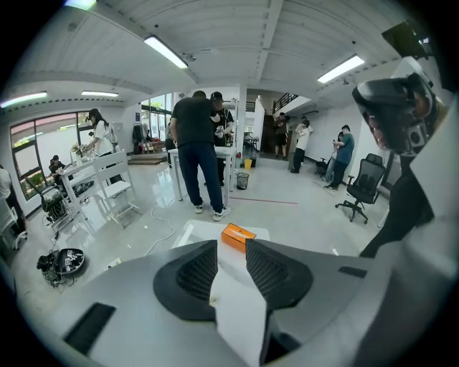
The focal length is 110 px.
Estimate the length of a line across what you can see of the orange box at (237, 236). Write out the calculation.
Real size ≈ 10.2 cm
Edges: (232, 247), (241, 228)
Size in pixels = √((241 − 232)² + (247 − 228)²) = 21 px
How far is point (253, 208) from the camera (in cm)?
152.4
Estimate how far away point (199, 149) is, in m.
0.919
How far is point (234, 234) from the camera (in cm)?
49.6
